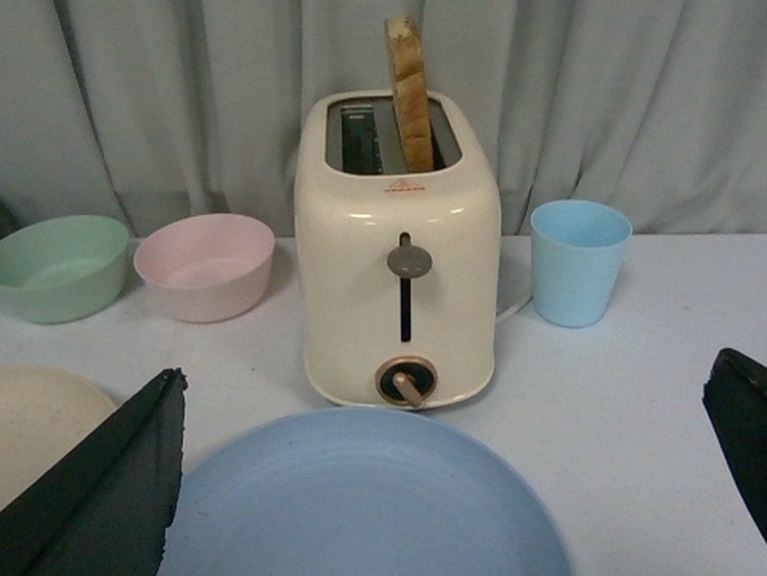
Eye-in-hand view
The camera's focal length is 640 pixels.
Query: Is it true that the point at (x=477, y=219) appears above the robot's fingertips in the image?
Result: Yes.
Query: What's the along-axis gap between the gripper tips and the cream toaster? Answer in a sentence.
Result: The along-axis distance from the fingertips to the cream toaster works out to 230 millimetres.
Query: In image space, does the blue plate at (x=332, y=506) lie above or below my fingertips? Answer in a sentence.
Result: The blue plate at (x=332, y=506) appears below the fingertips in the picture.
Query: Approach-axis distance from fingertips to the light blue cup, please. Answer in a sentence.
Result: The fingertips would draw level with the light blue cup after a forward move of 323 millimetres.
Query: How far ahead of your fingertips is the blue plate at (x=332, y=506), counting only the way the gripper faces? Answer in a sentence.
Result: Depth-wise, along the approach, the blue plate at (x=332, y=506) lies in front of the fingers by 161 millimetres.
